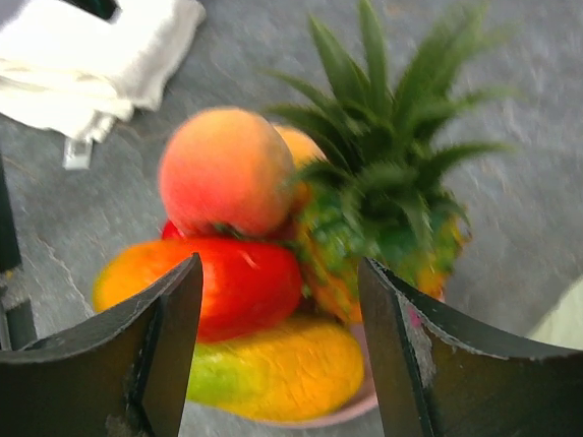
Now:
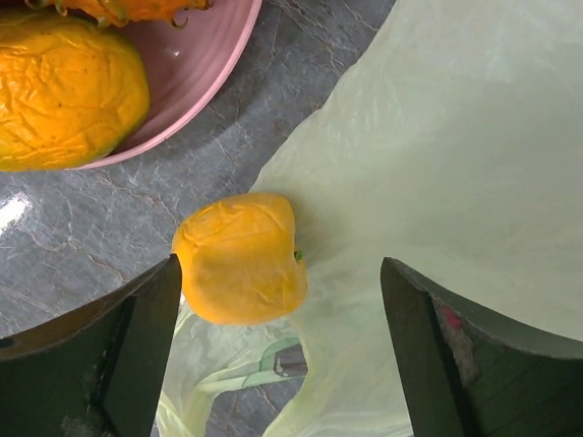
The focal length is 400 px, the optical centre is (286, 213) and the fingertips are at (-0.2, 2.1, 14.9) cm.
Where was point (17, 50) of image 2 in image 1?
[305, 335]
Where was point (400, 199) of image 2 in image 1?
out of view
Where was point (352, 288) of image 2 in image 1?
out of view
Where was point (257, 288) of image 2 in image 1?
out of view
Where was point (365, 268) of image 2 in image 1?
out of view
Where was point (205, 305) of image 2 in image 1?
out of view
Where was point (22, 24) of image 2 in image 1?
[307, 320]
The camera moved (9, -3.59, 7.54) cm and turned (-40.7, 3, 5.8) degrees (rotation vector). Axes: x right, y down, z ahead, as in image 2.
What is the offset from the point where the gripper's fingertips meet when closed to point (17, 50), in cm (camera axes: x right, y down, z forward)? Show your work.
In image 1: (305, 335)
Lens distortion: small
Without the rotation = (305, 335) rotated by (40.7, -3, -5.8) degrees = (281, 36)
Parallax in x = 281 - 17 = 264 px
Pixels from centre = 281 - 286 = -5 px
Depth = (focal length * move right - pixels from centre * move ahead) / parallax = (400 * 9 - (-5) * 7.54) / 264 = (3600 - (-37.7)) / 264 = 3637.7 / 264 = 13.8 cm
Right of the camera = (x - centre x) * depth / focal length = (17 - 286) * 13.8 / 400 = -9.3 cm
Down from the camera = (y - centre y) * depth / focal length = (50 - 213) * 13.8 / 400 = -5.6 cm
From the fingertips = (right, down, depth) - fingertips = (-9.3, -5.6, 13.8) - (-0.2, 2.1, 14.9) = (-9.1, -7.7, -1.1) cm
Between the fingers? no
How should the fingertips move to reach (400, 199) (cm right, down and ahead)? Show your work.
In image 1: out of view, so can't triangulate
Estimated depth ≈ 18.7 cm
Right of the camera = (x - centre x) * depth / focal length = (400 - 286) * 18.7 / 400 = 5.3 cm
Down from the camera = (y - centre y) * depth / focal length = (199 - 213) * 18.7 / 400 = -0.7 cm
From the fingertips = (right, down, depth) - fingertips = (5.3, -0.7, 18.7) - (-0.2, 2.1, 14.9) = (5.5, -2.8, 3.8) cm
Between the fingers? no
